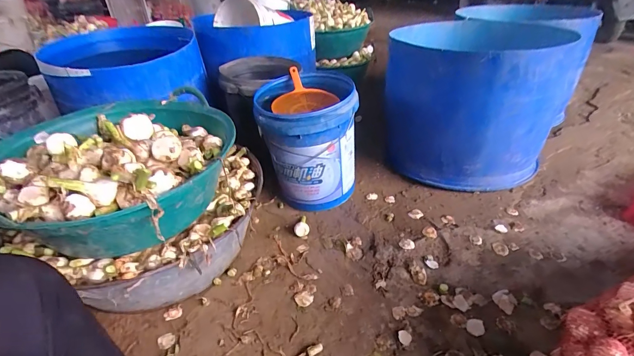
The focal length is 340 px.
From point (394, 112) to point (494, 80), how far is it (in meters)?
0.381

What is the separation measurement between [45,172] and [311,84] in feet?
2.631

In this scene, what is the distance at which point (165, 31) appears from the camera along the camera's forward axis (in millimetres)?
1546

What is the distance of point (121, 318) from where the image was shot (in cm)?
82.9

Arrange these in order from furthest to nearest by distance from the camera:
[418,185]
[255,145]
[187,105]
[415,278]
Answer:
[255,145], [418,185], [187,105], [415,278]

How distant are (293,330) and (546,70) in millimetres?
982

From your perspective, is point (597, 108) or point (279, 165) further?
point (597, 108)

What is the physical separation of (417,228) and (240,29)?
1087 mm

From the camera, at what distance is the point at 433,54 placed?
1.060 m

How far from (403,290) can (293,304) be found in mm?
283

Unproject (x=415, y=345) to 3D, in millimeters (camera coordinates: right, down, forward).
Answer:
(217, 371, 751)

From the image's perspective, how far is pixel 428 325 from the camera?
0.792 metres

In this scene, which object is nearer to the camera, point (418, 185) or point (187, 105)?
point (187, 105)

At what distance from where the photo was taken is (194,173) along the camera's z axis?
69.6cm

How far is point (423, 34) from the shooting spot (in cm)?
141.9

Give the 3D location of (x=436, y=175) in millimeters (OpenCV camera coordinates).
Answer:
(432, -9, 1233)

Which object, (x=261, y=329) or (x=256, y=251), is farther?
(x=256, y=251)

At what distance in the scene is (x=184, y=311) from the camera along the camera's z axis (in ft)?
2.814

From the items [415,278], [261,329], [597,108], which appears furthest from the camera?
[597,108]

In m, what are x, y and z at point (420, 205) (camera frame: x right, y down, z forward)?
(0.346, 0.092, 1.140)

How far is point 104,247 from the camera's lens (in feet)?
2.210

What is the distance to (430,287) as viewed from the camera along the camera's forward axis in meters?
0.873

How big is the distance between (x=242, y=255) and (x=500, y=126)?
0.870 metres
